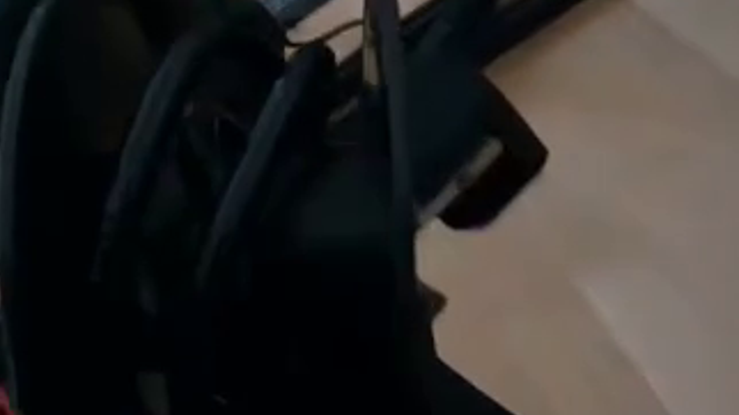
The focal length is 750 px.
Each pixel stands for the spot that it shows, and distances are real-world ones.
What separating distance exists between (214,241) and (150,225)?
0.036ft

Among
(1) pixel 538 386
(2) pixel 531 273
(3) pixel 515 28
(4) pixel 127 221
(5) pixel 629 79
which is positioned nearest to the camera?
(4) pixel 127 221

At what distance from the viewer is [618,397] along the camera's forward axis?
0.34 m

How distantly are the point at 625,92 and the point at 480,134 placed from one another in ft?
0.88

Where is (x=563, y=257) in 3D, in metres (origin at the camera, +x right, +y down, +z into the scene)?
(0.101, 0.027, 0.394)

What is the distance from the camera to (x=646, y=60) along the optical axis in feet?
1.46

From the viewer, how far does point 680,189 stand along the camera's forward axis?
385 mm

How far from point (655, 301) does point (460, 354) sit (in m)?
0.10

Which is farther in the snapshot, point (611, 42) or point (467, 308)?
point (611, 42)

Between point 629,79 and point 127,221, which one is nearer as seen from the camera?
point 127,221

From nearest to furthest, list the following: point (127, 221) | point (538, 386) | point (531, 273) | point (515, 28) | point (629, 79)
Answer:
point (127, 221) → point (538, 386) → point (531, 273) → point (629, 79) → point (515, 28)

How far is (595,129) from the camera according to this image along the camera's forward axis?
0.43 meters

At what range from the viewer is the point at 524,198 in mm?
429

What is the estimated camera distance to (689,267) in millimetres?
358

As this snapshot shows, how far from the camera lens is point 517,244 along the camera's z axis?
0.41 metres

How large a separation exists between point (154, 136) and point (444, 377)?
0.05 m

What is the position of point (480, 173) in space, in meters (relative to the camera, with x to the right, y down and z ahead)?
(0.031, -0.010, 0.215)

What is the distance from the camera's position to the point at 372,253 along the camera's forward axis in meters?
0.10

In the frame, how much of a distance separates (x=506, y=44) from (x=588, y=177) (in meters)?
0.13

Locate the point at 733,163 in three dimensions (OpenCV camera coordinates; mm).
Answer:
(180, -21, 379)

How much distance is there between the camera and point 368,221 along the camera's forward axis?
0.10 meters

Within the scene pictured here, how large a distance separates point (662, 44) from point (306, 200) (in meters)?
0.40

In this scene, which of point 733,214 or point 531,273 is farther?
point 531,273
